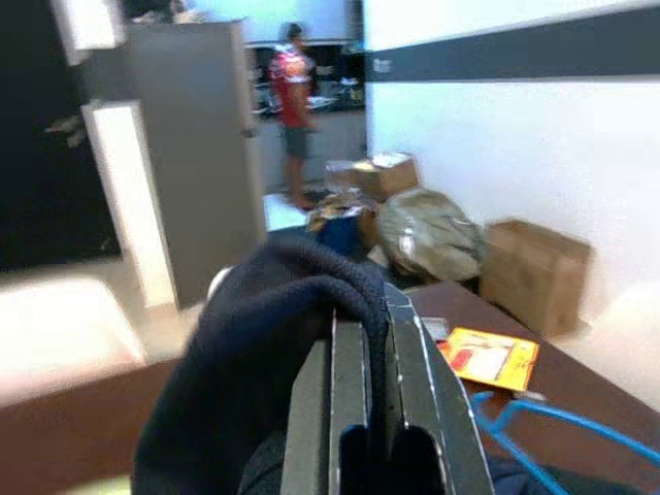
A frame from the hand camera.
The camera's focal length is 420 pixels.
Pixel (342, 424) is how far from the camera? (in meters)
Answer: The depth is 0.063 m.
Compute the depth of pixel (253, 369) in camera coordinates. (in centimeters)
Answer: The camera is 9.9 cm from pixel (253, 369).
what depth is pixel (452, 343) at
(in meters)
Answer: 0.695 m from the camera.
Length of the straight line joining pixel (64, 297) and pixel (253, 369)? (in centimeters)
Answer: approx 81.8 cm
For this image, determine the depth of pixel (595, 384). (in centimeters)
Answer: The depth is 59.4 cm.
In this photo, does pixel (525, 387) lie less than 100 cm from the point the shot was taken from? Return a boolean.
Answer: true
